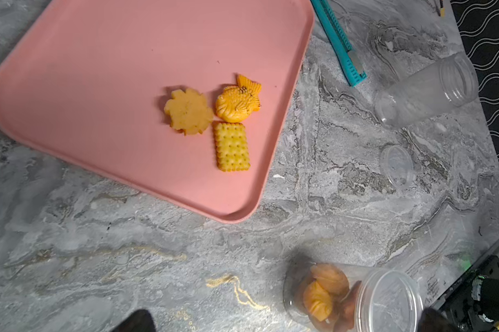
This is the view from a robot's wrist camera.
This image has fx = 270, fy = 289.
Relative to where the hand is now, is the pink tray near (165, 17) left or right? Left, I think.
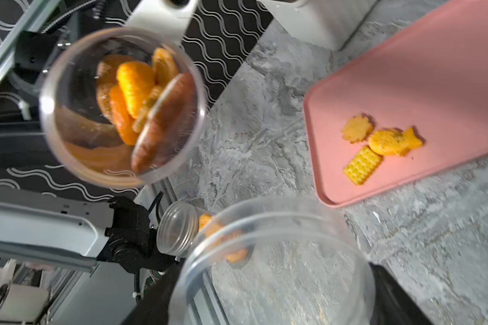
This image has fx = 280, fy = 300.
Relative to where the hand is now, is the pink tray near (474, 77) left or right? Right, I think.
